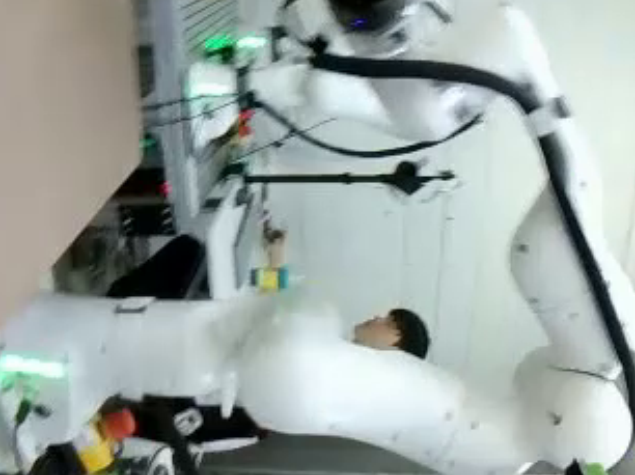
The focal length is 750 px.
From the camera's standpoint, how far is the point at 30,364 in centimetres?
77.5

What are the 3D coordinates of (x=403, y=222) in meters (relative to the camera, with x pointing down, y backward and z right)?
(-0.072, -3.623, 0.418)

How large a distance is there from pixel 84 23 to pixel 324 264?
3.07 metres

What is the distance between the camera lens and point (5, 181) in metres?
0.55

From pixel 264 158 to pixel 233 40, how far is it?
2.033 feet

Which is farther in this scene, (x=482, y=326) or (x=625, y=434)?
(x=482, y=326)

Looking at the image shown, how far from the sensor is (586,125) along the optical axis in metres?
3.34

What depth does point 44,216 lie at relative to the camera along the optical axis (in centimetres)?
62.8

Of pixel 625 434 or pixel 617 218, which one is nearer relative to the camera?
pixel 625 434

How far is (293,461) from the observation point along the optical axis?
140.40 inches

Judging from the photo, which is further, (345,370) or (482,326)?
(482,326)

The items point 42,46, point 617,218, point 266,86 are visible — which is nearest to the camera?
point 42,46

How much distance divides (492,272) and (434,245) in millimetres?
334

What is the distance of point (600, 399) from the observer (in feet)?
2.49

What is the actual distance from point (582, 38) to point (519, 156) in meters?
0.63

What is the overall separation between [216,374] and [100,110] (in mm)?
309

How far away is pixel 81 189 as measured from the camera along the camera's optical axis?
71.6cm

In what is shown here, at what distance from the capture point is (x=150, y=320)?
804 mm

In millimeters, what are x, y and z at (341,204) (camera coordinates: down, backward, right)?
(-160, -3604, 116)

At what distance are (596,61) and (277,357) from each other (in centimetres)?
295.9

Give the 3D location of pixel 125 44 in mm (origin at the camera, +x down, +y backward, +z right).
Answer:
(-228, -842, -223)

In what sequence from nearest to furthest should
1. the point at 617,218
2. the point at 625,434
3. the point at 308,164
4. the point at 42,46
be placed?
the point at 42,46 < the point at 625,434 < the point at 308,164 < the point at 617,218

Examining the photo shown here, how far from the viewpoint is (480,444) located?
79.5 cm
